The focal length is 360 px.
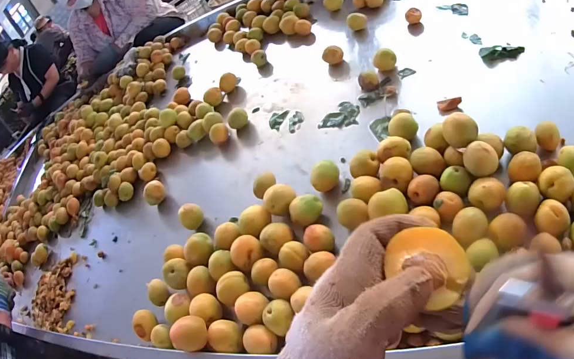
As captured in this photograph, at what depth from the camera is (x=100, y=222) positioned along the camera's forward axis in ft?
2.614

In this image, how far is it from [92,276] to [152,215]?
20.8 centimetres

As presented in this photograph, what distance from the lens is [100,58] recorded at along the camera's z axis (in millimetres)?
1286

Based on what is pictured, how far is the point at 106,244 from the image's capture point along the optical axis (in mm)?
731

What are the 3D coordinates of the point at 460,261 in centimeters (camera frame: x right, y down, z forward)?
(10.4, 5.0, 19.7)

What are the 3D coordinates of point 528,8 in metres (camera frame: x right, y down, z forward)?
(0.465, -0.381, 0.571)

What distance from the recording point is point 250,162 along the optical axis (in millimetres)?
642

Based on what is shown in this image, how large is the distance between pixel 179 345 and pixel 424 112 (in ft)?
1.607

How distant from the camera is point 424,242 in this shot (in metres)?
0.213

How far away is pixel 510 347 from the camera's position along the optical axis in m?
0.125

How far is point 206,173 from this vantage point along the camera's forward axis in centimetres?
70.1

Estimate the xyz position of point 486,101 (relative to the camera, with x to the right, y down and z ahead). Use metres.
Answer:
(0.298, -0.128, 0.488)

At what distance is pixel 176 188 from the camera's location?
0.727 meters

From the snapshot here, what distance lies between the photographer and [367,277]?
211 millimetres
